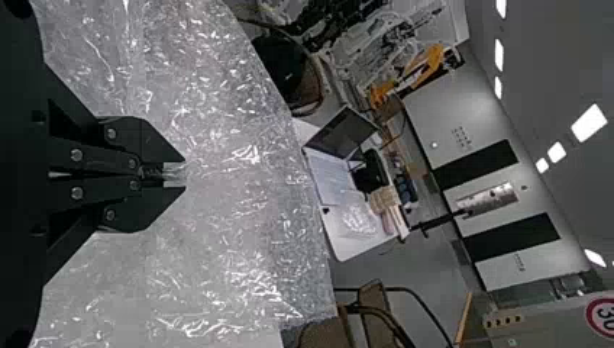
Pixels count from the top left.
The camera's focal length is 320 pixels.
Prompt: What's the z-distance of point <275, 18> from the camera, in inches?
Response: 131.6

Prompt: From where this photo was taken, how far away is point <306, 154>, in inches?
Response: 47.2

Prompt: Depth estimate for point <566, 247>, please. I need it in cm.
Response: 792.3

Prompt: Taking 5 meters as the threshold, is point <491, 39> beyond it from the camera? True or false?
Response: True

